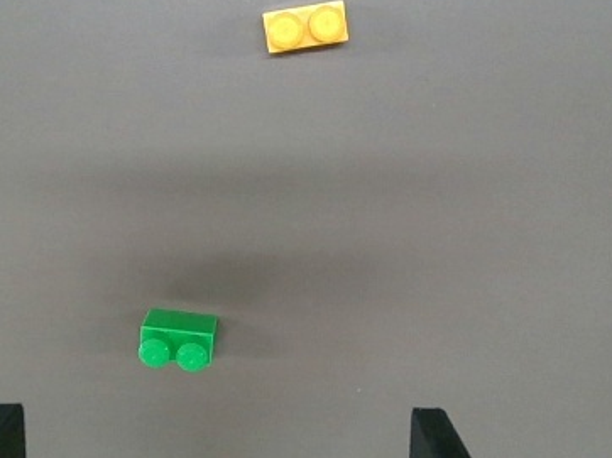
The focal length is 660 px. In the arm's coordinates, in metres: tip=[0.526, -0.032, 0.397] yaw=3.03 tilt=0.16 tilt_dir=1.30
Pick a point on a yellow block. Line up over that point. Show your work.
Yellow block: at (318, 24)
Where the gripper would land: (261, 133)
Gap right in the picture ≈ 0.046 m
Gap up in the picture ≈ 0.086 m
Picture right, in the arm's axes = (cos(yaw), sin(yaw)) = (cos(3.03), sin(3.03)) = (-0.994, 0.111)
Picture up, in the arm's axes = (-sin(yaw), cos(yaw)) = (-0.111, -0.994)
Move = gap right × picture right + gap up × picture up = 0.046 × (-0.994, 0.111) + 0.086 × (-0.111, -0.994) = (-0.055, -0.080) m
Target = tip + move = (0.526, -0.032) + (-0.055, -0.080) = (0.471, -0.112) m
Length of the move = √((-0.055)² + (-0.080)²) = 0.097 m
Lined up to begin with (within 0.02 m)? 0.097 ≥ 0.02, so no
